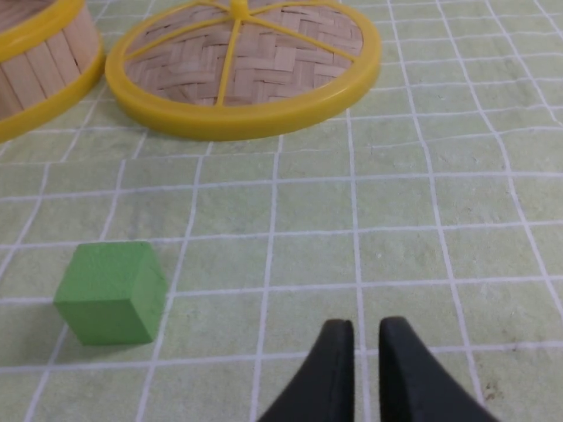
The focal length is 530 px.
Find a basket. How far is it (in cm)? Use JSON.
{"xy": [241, 69], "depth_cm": 39.1}
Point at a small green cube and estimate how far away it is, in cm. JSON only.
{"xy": [111, 295], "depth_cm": 23.0}
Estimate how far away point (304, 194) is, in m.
0.323
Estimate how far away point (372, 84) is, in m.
0.418
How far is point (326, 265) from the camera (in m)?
0.285
